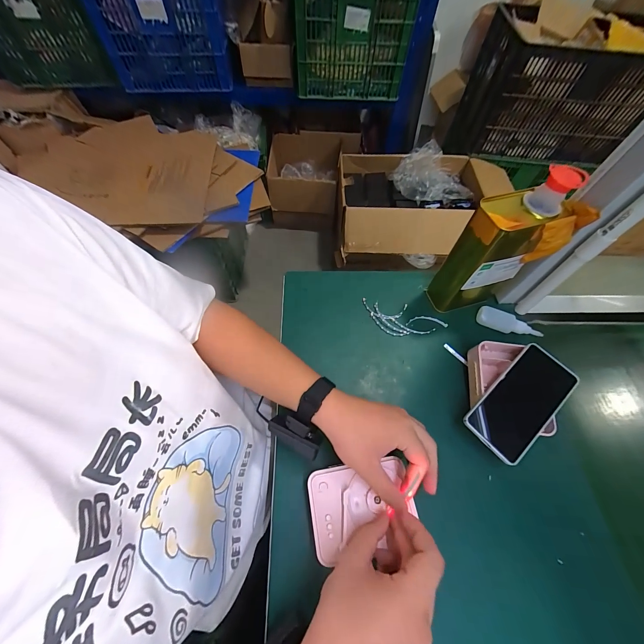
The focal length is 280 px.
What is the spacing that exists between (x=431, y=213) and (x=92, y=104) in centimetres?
150.4

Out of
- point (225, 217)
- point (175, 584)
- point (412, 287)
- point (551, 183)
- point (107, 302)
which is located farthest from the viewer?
point (225, 217)

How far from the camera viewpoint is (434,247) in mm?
1144

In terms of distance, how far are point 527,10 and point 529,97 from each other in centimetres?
38.3

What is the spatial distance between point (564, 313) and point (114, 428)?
0.81 m

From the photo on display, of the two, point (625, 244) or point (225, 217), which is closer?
point (225, 217)

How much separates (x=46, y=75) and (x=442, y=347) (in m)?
1.76

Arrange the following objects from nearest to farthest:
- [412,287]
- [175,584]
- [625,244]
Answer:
[175,584] < [412,287] < [625,244]

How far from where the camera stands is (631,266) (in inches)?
62.78

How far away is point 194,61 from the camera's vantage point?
1137 millimetres

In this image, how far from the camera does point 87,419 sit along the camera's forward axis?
0.21 meters

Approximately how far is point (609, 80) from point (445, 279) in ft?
4.13

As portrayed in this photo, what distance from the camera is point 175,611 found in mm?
262

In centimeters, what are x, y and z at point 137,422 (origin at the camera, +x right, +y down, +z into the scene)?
(-16.7, 9.0, 25.2)

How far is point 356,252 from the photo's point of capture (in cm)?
119.8

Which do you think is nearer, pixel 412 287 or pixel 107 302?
pixel 107 302

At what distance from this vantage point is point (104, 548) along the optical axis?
0.690 ft

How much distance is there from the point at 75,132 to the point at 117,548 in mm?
1537

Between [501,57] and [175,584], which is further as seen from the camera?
[501,57]

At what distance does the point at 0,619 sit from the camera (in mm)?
153

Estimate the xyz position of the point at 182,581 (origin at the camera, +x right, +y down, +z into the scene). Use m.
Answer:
(-0.140, 0.261, 0.281)

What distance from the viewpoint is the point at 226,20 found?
108.6 cm

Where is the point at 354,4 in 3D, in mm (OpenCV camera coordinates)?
(106, -1051, 923)
